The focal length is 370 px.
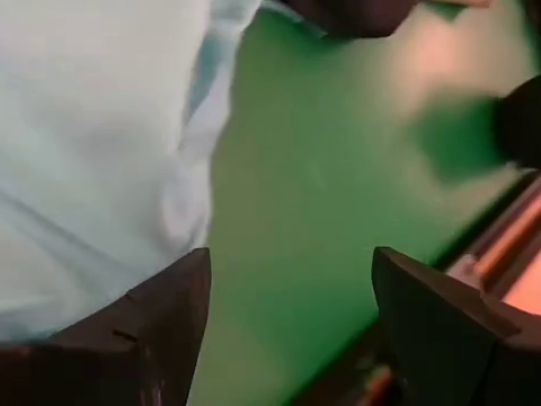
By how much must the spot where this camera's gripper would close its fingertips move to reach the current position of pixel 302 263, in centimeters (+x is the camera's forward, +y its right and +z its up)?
(11.4, 1.1, -1.8)

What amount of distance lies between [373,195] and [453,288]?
190mm

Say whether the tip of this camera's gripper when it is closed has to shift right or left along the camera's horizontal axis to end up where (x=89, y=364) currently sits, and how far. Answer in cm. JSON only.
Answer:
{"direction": "left", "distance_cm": 2.9}

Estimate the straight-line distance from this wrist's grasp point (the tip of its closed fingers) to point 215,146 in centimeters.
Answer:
10.6

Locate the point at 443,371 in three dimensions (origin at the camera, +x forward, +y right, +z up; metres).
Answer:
(0.077, 0.036, -0.035)

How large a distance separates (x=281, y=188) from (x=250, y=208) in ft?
0.078

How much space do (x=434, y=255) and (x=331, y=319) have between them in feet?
0.392

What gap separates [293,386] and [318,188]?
0.391 ft

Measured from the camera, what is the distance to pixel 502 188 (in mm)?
372

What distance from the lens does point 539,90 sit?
329 millimetres

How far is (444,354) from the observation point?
0.250ft

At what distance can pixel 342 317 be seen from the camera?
23.8 cm

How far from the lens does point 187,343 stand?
3.09 inches

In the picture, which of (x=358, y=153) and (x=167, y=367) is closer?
(x=167, y=367)

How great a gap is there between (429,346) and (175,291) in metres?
0.057

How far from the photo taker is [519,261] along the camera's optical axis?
0.360 metres

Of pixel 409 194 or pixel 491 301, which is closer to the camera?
pixel 491 301

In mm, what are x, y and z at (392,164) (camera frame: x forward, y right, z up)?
(276, 92, 29)

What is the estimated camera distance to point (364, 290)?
0.251 metres

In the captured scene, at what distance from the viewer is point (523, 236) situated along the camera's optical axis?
37.5 cm

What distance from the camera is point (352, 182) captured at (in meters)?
0.251

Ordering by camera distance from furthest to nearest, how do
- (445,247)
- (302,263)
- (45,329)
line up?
(445,247) > (302,263) > (45,329)

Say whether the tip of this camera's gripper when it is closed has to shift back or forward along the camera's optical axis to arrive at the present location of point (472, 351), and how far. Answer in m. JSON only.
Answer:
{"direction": "back", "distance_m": 0.041}

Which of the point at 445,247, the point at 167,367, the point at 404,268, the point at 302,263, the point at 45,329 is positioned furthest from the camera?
the point at 445,247

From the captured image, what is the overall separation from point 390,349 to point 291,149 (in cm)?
14.5

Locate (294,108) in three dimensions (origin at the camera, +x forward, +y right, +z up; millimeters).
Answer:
(227, 15, 58)

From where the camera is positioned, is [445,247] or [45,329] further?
[445,247]
